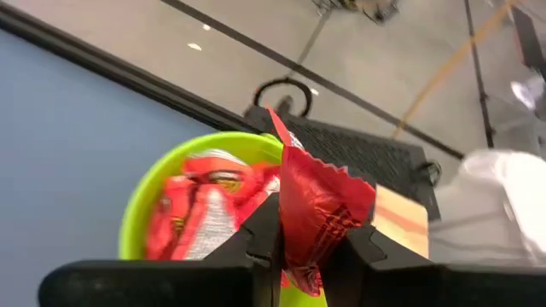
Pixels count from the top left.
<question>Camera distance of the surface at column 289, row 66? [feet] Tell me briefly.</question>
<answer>5.4 feet or so.</answer>
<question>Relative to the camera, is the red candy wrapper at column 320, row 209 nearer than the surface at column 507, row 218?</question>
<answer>yes</answer>
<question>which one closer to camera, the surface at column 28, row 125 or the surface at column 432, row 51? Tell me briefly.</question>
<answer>Closer: the surface at column 28, row 125</answer>
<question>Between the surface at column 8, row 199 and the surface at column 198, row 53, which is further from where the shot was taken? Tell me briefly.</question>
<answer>Probably the surface at column 198, row 53.</answer>
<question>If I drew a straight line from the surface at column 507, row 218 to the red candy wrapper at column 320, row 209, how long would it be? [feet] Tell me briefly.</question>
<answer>It comes to 4.1 feet.</answer>
